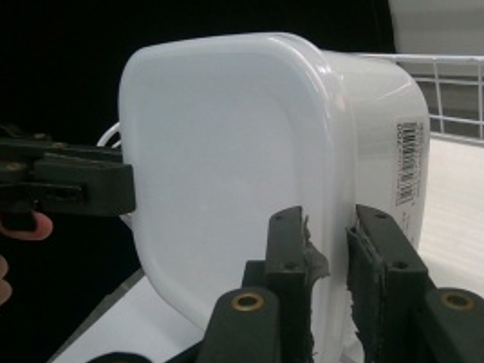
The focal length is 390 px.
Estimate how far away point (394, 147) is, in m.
0.15
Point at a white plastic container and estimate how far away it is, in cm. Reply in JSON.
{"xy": [253, 112], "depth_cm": 13.6}
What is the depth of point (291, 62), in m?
0.11
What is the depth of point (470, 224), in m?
0.20
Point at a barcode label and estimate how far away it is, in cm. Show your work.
Position in the image: (410, 129)
Edge pixels: (408, 201), (411, 122)
Size in the image = √((411 - 408)² + (201 - 122)²) = 79 px
True size ≈ 3.3 cm
Depth = focal length × true size / size in the image = 390 × 3.3 / 79 = 16.3 cm
